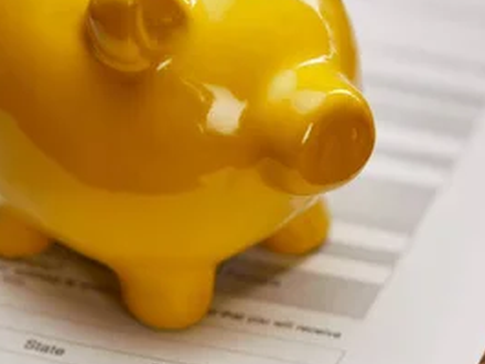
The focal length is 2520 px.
The piggy bank snout near 317,128 is at a depth of 20.9 inches.
The Euclidean distance from the piggy bank leg near 169,293 to the yellow piggy bank near 161,81 measures 2.2 inches.
As the crow flies, the piggy bank snout near 317,128 to the point at 308,353 is 2.5 inches.
In this image, the depth of the piggy bank leg near 169,293 is roughly 22.2 inches.
distance from the point at 83,331 to the point at 431,13 is roughly 6.2 inches
